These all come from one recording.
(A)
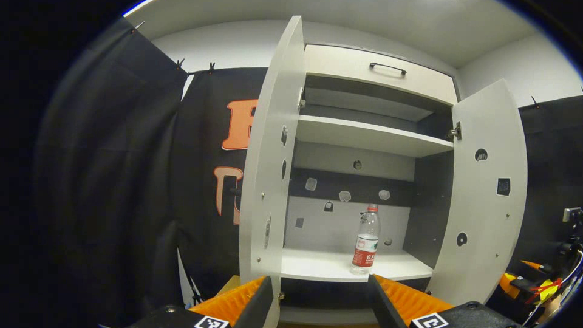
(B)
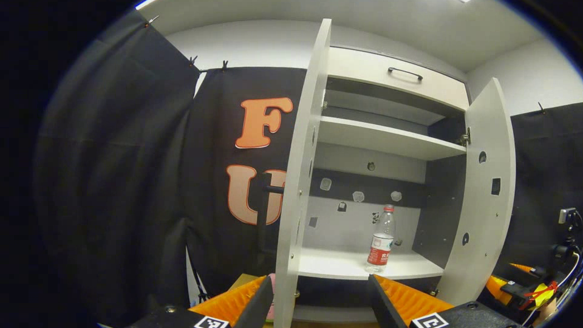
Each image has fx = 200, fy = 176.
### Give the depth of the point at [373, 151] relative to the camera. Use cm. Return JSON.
{"result_cm": 74.6}

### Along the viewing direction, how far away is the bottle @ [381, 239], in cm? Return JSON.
{"result_cm": 43.1}

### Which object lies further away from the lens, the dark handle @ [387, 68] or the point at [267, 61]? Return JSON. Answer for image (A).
{"result": "point at [267, 61]"}

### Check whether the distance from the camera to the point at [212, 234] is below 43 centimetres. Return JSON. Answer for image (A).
{"result": false}

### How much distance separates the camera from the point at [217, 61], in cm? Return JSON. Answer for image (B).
{"result_cm": 114.4}

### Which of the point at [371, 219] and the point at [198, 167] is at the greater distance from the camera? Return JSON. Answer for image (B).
{"result": "point at [198, 167]"}

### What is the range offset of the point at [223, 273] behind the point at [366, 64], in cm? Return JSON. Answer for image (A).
{"result_cm": 36.4}

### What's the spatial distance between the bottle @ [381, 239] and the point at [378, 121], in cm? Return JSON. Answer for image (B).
{"result_cm": 54.9}

